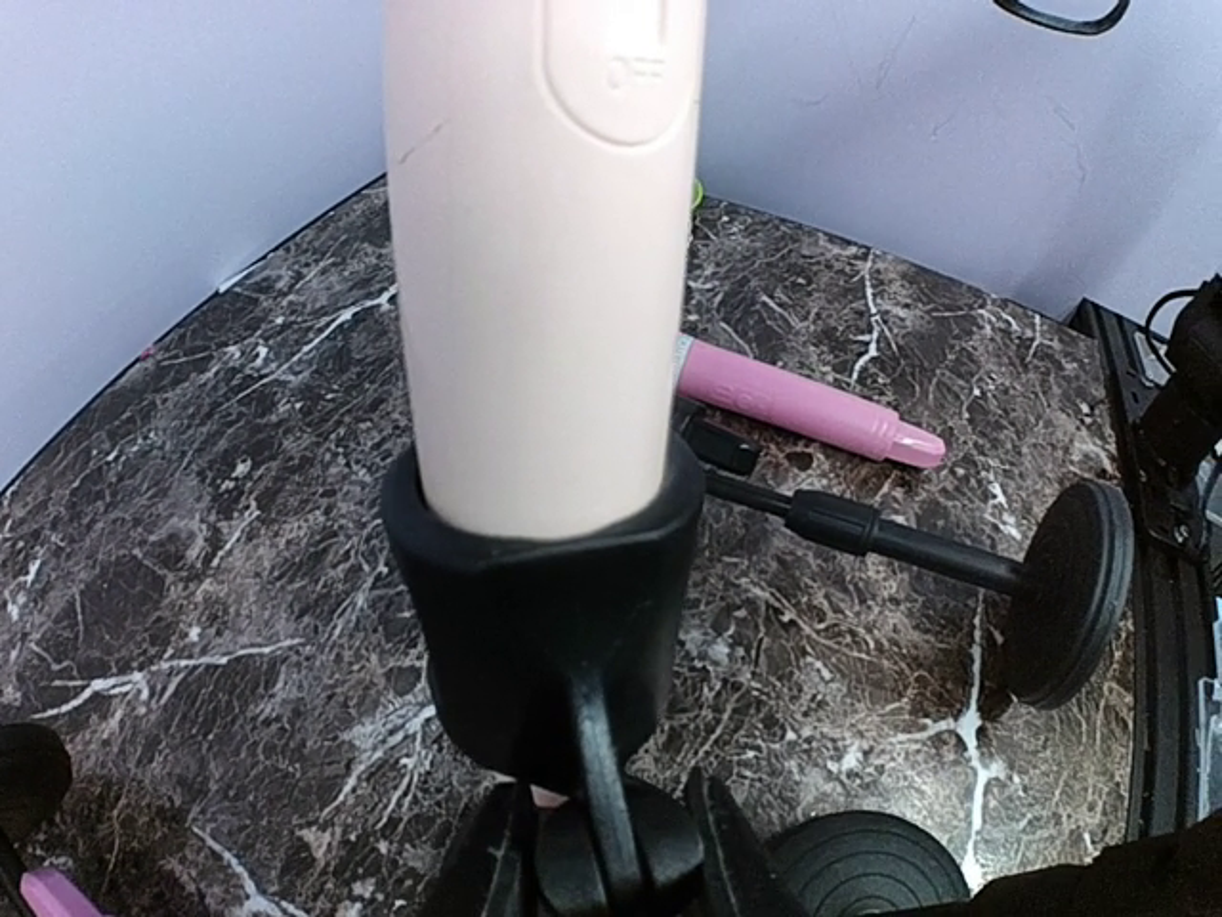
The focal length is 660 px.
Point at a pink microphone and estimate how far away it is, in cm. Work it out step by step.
Pixel: (715, 377)
Edges: (798, 433), (816, 382)
Span in pixels = √((816 − 798)² + (433 − 382)²) = 54 px
True span ≈ 3.2 cm
Depth = focal length × true span ÷ span in pixels = 660 × 3.2 ÷ 54 = 39.1 cm
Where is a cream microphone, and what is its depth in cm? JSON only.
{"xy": [541, 115], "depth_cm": 5.0}
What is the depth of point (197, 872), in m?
0.208
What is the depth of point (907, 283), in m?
0.505
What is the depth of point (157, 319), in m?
0.448
